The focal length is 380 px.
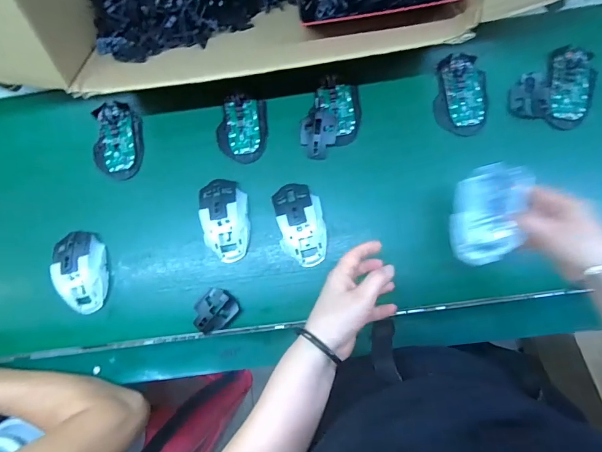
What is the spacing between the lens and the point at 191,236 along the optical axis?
0.561 metres

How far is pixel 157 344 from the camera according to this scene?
54.9 centimetres

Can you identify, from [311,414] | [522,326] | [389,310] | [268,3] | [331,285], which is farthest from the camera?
[268,3]

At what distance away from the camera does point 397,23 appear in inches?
19.92

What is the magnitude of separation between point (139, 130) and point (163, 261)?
8.09 inches

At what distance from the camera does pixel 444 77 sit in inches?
21.66

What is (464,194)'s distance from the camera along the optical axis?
1.544ft

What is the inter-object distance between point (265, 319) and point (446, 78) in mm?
432

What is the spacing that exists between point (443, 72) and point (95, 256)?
0.568m

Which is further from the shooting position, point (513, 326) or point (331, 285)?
point (513, 326)

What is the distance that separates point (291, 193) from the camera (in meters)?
0.530

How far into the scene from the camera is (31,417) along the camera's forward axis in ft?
1.523

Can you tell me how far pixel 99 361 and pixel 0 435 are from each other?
218 millimetres

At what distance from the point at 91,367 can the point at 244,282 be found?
0.253m

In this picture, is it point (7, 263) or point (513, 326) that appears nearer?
point (513, 326)

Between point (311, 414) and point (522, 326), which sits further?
point (522, 326)

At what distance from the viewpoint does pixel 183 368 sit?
1.805 ft

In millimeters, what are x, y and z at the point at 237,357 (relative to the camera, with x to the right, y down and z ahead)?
(-92, 190, 552)

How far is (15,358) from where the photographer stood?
552 mm

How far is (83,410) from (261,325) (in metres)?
0.239

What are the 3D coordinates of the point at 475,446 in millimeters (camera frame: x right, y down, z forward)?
(113, 142, 246)

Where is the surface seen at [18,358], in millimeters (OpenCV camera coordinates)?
(-409, 193, 552)

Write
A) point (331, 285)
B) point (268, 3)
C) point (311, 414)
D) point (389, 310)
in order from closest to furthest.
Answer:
1. point (311, 414)
2. point (331, 285)
3. point (389, 310)
4. point (268, 3)
